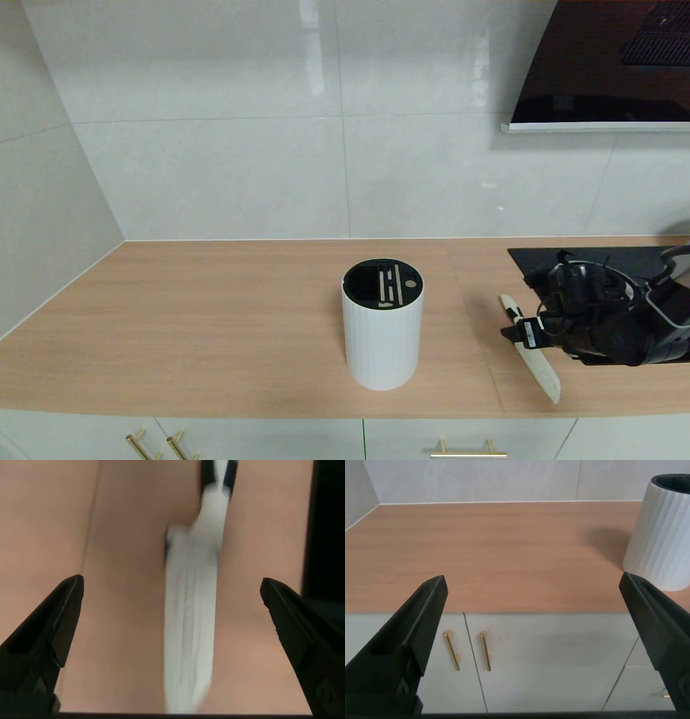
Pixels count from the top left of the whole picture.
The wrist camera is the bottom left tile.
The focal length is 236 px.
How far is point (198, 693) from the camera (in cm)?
19.6
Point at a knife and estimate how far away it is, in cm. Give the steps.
Position in the image: (193, 633)
Edges: (165, 582), (215, 588)
Span in the image = √((215 - 165)² + (588 - 582)²) = 50 px
Physical span ≈ 4.5 cm
Distance = focal length × physical span / span in the image = 236 × 4.5 / 50 = 21.2 cm
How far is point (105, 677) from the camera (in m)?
0.208
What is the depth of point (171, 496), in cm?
23.2
